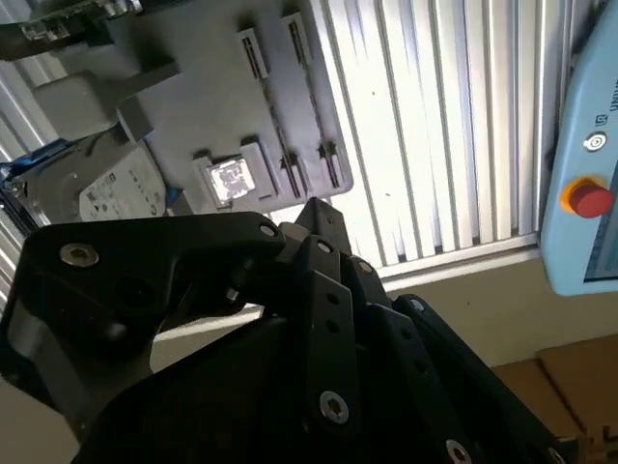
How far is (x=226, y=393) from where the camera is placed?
6.5cm

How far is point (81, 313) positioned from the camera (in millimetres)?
66

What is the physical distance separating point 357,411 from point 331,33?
30.5cm

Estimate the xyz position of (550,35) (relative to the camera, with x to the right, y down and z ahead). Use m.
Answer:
(0.196, -0.158, 0.305)

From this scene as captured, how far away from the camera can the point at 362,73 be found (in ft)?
1.051

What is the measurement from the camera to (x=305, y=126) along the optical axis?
33.3cm

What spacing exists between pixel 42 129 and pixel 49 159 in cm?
14.7

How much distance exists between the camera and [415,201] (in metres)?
0.382

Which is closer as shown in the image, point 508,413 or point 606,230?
point 508,413

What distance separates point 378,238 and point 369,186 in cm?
6.2

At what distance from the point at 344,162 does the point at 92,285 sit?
302mm

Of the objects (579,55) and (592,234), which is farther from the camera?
(592,234)

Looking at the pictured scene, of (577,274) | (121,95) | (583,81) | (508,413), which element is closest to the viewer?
(508,413)

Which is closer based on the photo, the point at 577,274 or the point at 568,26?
the point at 568,26

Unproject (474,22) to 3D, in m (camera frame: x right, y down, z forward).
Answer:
(0.132, -0.166, 0.300)

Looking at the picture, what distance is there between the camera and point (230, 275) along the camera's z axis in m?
0.103

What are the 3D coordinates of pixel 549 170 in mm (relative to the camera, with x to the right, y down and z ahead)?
(231, -58, 362)

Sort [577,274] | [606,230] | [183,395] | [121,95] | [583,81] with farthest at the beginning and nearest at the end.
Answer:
[577,274]
[606,230]
[583,81]
[121,95]
[183,395]

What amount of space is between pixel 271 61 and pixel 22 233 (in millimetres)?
213

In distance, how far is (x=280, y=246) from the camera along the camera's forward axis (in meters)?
0.110

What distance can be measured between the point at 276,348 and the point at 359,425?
0.024m

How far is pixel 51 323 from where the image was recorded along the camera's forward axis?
2.67 inches

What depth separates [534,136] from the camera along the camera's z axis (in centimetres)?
34.9
